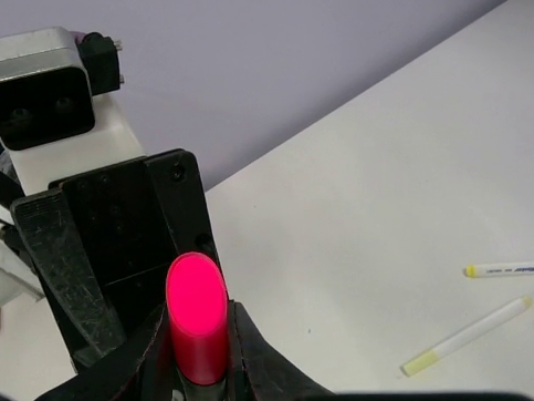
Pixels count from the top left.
Relative to the jaws, the side-to-side position of the marker @ [516, 307] is 0.26 m right.
Distance from the fingertips to the bright pink cap @ [197, 301]: 0.03 m.
The distance between the lens and the marker @ [516, 307] is 0.37 m.
